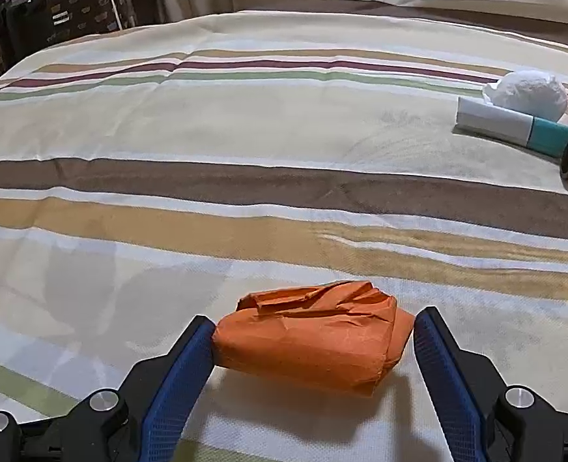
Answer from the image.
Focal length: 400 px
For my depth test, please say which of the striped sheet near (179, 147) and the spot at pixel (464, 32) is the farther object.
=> the spot at pixel (464, 32)
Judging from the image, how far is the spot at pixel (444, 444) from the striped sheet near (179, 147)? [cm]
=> 19.9 cm
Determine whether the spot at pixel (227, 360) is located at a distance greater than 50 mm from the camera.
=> yes
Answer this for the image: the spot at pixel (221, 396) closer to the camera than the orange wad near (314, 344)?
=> no
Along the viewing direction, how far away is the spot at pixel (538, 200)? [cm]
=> 17.1 cm
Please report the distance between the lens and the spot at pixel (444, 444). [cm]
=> 10.9 cm
